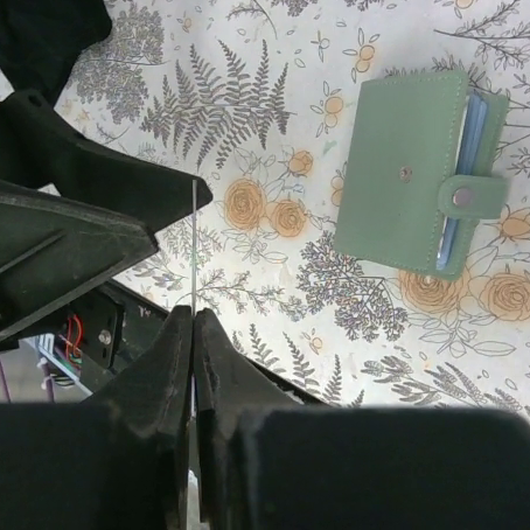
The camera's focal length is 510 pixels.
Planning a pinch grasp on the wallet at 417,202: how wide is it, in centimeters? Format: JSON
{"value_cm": 8.6}

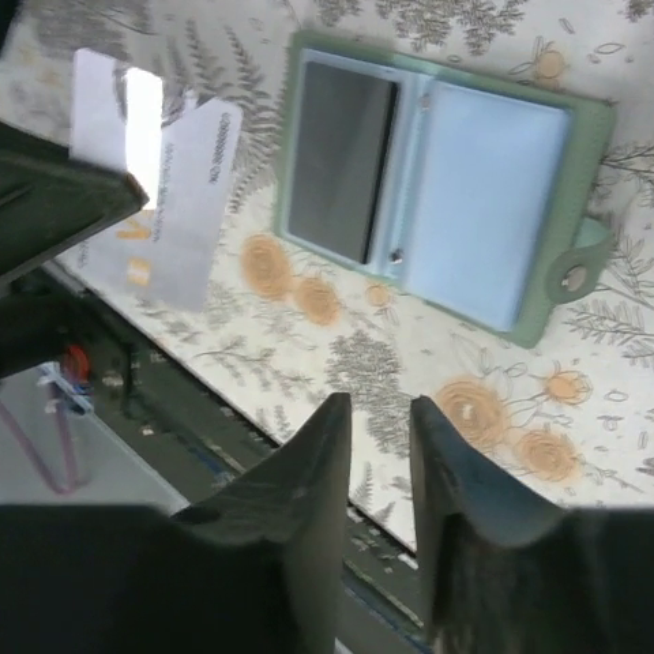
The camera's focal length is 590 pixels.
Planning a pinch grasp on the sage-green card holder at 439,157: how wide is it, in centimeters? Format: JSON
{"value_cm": 9.8}

